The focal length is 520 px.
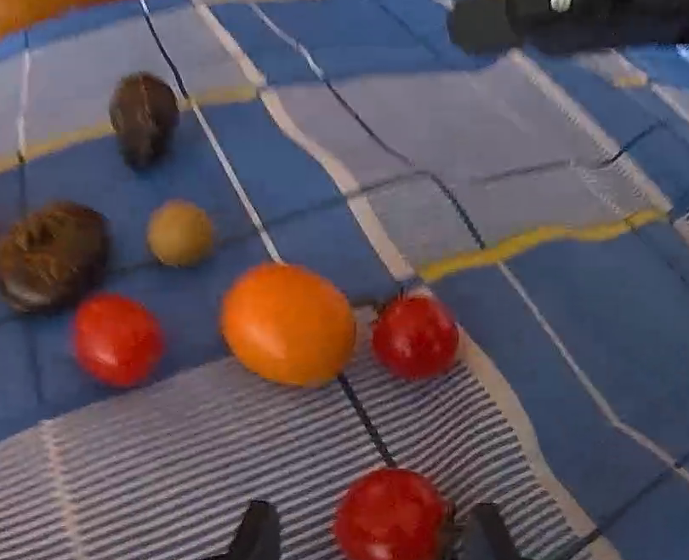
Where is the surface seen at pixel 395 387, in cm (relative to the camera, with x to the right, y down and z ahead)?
(1.6, 3.3, 15.9)

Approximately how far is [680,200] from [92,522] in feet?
0.972

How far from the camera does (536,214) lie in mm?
224

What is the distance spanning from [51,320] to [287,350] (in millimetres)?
94

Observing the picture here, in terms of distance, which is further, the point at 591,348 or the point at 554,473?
the point at 591,348

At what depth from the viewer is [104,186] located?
0.705 feet

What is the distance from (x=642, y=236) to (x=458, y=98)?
0.132 m

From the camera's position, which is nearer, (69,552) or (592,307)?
(69,552)

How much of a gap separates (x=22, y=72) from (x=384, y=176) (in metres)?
0.264

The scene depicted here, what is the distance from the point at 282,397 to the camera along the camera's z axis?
154 millimetres

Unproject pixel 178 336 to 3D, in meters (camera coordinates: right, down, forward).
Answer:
(-0.055, 0.017, 0.166)

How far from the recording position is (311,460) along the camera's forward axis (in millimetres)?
141

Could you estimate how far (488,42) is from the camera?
12.8cm

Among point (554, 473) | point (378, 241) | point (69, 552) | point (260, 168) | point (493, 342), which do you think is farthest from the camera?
point (260, 168)

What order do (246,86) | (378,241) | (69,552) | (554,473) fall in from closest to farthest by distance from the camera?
1. (69,552)
2. (554,473)
3. (378,241)
4. (246,86)

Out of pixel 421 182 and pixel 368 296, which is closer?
pixel 368 296

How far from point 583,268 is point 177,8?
0.342 m

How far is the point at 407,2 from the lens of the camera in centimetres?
37.5

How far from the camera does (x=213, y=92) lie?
270 mm

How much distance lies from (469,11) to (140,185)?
15.4cm

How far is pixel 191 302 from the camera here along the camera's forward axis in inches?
6.94

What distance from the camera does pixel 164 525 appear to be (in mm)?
123

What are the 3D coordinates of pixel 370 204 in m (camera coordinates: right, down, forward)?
(0.011, -0.031, 0.216)
